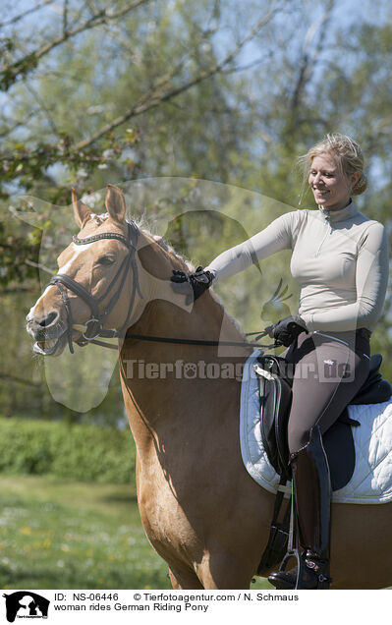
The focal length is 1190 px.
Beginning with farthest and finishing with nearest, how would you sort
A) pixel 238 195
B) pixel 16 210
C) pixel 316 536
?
pixel 238 195
pixel 16 210
pixel 316 536

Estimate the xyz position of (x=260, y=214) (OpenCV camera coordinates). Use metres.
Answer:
(1.05, -1.58, 19.23)

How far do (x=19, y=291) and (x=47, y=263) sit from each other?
1.64 meters

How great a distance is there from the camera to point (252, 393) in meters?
6.73

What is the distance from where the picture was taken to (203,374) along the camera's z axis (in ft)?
22.2

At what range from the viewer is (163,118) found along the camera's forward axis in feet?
94.2

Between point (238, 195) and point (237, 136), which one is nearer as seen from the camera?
point (238, 195)

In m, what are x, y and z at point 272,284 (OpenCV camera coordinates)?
(1.12, -0.41, 17.37)

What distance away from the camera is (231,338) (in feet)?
23.1

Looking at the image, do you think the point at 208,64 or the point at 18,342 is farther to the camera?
the point at 208,64

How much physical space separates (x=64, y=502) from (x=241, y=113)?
1199 centimetres

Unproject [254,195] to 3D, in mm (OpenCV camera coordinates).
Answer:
(1176, -2342, 23687)

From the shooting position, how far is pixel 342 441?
650 cm

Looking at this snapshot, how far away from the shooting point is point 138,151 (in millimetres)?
22516

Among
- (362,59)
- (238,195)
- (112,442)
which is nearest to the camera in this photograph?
(238,195)

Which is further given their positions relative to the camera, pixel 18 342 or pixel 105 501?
pixel 105 501

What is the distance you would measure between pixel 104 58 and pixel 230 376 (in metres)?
18.4

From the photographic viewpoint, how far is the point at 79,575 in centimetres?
1711

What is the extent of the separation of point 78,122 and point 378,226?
71.0 ft

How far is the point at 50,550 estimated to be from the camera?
2062cm

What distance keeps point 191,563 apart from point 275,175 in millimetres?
18221

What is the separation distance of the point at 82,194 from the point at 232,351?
4.50 metres

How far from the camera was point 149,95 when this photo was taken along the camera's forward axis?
1518 centimetres
